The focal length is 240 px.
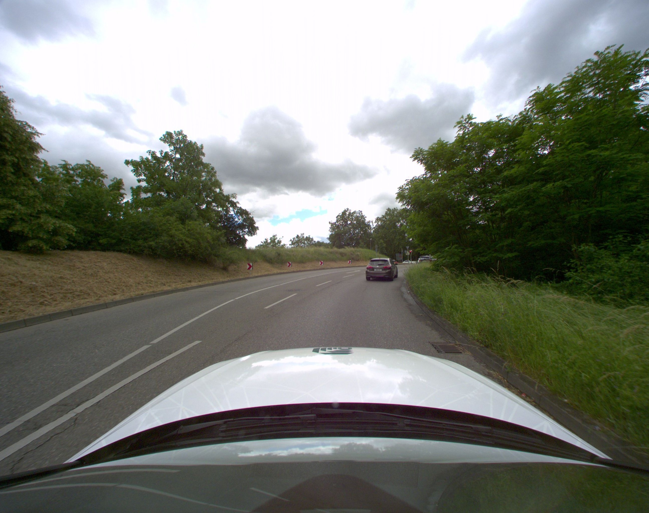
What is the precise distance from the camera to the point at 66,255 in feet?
33.4

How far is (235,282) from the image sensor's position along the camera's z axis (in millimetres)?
15150

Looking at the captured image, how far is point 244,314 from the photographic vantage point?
6.45 meters

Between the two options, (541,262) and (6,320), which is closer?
(6,320)

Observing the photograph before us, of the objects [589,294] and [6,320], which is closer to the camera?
[589,294]

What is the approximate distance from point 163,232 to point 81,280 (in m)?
6.16

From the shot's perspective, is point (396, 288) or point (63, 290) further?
point (396, 288)

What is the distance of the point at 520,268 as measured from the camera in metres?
8.76

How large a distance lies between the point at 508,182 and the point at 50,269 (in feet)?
54.2

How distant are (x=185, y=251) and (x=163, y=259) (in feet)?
8.72

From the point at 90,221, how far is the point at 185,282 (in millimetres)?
5429

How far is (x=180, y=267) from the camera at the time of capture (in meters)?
15.4

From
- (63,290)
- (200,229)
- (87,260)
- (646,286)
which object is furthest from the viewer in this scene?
(200,229)

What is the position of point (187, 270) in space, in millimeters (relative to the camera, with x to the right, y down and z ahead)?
(-9073, 984, 15584)

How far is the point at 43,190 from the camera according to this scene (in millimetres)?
10718

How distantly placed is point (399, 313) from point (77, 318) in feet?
27.1

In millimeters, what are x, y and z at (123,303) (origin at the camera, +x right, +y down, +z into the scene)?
(-6902, 1608, 8151)

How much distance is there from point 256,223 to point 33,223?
736 inches

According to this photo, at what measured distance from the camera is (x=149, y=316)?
6.25 meters

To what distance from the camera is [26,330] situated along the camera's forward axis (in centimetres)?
517

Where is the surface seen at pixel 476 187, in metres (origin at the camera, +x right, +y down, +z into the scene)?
(5.23, -2.35, 8.62)

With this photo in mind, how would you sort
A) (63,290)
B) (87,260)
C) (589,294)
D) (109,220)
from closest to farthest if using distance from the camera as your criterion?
(589,294)
(63,290)
(87,260)
(109,220)

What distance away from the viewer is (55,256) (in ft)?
31.7
